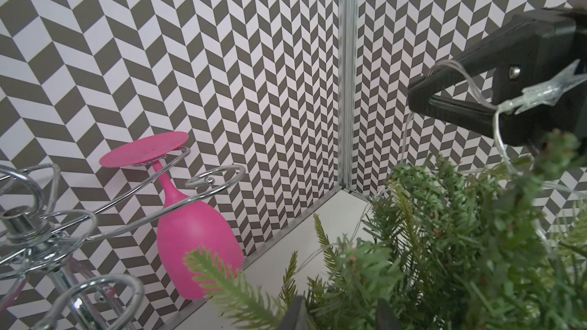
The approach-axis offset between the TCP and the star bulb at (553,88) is 7cm.
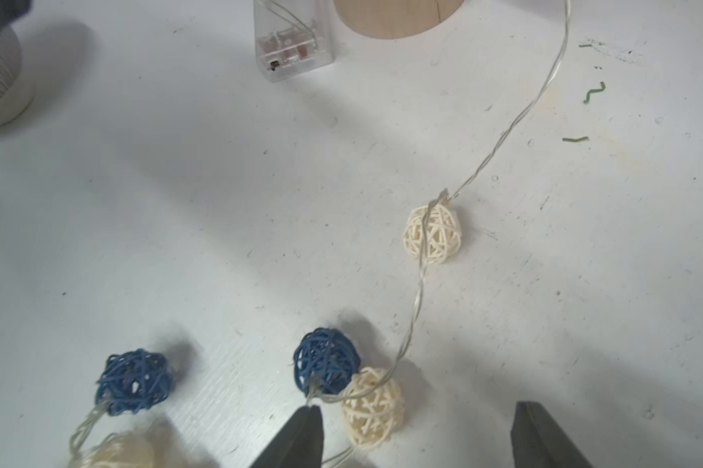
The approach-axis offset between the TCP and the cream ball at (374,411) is 4cm.
